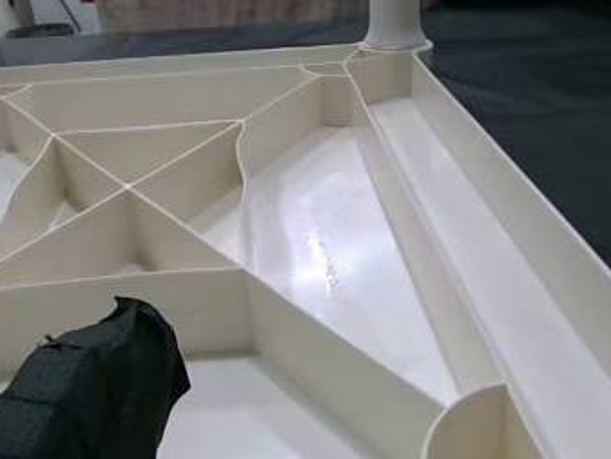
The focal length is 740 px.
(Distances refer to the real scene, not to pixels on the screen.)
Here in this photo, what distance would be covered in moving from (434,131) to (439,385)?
256mm

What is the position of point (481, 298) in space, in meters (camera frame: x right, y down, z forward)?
(0.069, 0.027, 0.286)

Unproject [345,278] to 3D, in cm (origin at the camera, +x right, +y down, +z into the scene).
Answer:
(1.7, 2.1, 31.1)

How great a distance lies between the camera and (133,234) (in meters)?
0.325

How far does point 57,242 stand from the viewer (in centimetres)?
29.3

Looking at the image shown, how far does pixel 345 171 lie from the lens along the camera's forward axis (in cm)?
42.3

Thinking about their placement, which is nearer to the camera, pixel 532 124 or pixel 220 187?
pixel 220 187

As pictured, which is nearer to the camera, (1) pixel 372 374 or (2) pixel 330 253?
(1) pixel 372 374

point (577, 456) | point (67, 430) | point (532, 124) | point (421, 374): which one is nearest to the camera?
point (67, 430)

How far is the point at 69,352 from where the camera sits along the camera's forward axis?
0.269 feet

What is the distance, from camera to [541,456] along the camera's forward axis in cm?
17.6

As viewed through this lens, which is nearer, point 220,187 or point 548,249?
point 548,249

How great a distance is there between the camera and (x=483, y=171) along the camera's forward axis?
0.370m

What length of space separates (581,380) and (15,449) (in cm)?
20.7

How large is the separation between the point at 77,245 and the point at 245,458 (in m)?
0.126

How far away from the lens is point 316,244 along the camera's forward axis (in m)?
0.341

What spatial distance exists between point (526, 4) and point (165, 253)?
663mm

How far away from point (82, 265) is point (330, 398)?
12.8 centimetres

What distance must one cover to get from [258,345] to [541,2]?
2.297 feet

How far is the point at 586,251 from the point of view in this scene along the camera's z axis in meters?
0.254

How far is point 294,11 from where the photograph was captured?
1.157 meters

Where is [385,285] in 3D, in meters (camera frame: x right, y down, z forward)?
(0.033, 0.024, 0.305)

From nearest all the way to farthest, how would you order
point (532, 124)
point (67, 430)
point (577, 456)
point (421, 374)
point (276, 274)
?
1. point (67, 430)
2. point (577, 456)
3. point (421, 374)
4. point (276, 274)
5. point (532, 124)
